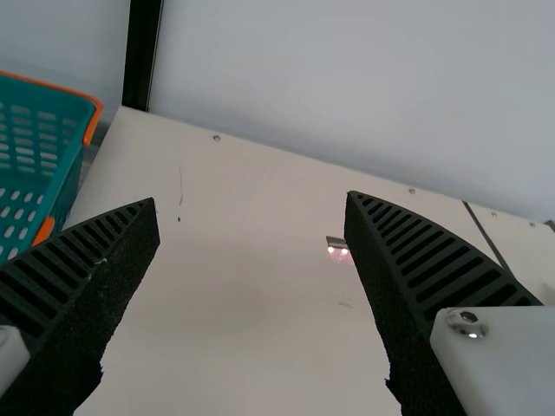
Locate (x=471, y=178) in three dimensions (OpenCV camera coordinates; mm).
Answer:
(470, -59, 815)

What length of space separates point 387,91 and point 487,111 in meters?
0.226

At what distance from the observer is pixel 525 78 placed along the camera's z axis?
2.090ft

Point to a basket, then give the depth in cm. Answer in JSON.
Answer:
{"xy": [74, 112], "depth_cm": 48.8}

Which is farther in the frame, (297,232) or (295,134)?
(295,134)

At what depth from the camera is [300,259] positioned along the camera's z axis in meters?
0.500

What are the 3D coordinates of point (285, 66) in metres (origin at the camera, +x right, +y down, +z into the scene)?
(0.014, -0.242, 0.600)

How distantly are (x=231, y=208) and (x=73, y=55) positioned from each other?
37.7 centimetres

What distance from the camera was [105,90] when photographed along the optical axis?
0.609 meters

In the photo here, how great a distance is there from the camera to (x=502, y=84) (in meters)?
0.646

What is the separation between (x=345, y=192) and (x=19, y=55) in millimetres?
610

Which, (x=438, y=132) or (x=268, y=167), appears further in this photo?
(x=438, y=132)

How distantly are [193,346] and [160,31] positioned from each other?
0.478 metres

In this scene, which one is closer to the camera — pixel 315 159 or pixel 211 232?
pixel 211 232

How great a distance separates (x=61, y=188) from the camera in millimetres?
361

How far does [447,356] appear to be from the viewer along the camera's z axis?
0.065 m

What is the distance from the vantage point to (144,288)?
38.6 cm

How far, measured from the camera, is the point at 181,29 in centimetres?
54.4
